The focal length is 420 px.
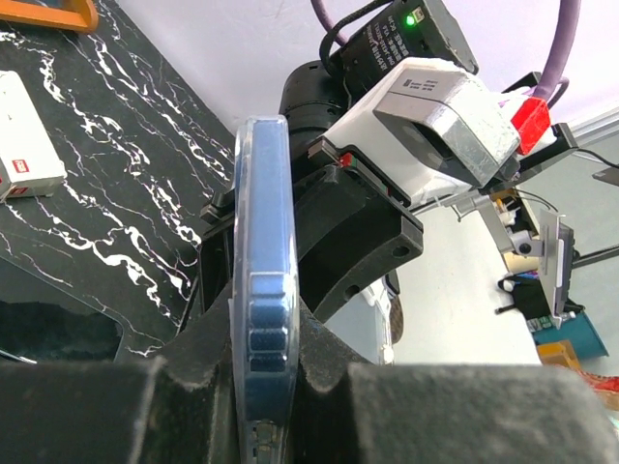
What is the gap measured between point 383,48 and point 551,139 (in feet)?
0.981

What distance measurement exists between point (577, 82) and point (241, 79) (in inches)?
21.77

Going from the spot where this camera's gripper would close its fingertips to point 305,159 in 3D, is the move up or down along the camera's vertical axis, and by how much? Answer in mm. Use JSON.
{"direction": "up", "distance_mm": 53}

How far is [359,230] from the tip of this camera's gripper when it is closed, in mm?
80

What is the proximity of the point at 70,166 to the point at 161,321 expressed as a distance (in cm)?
19.3

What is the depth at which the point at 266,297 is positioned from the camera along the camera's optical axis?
0.071 metres

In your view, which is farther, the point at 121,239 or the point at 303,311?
the point at 121,239

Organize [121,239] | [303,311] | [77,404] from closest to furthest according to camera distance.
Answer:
[77,404], [303,311], [121,239]

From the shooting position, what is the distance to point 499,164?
0.541 feet

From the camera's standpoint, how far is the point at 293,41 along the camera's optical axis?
673 mm

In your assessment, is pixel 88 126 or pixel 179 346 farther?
pixel 88 126

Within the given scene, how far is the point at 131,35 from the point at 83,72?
15.1 centimetres

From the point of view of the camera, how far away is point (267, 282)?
0.072 metres

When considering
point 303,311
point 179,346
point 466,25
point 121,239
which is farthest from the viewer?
point 466,25

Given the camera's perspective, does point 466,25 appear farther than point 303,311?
Yes

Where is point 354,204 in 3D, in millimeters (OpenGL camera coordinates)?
(19, 12, -186)

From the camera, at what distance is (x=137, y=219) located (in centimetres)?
47.7

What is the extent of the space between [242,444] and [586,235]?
3.215 metres

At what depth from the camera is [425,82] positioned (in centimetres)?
16.5

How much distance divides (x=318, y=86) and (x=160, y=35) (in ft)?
1.706

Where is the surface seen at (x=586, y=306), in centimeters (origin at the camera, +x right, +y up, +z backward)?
(163.6, -44.6, -262.1)

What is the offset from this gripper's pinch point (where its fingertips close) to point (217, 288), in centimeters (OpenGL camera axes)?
(-3.4, -1.2, -7.6)

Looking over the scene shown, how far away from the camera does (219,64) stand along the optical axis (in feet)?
2.296

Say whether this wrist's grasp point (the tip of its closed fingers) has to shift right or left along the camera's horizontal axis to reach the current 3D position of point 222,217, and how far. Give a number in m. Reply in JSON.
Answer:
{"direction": "left", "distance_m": 0.032}

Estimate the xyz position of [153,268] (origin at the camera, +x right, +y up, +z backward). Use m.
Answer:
(-0.181, -0.042, -0.468)

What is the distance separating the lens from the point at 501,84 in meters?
0.718

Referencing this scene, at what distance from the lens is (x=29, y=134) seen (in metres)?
0.355
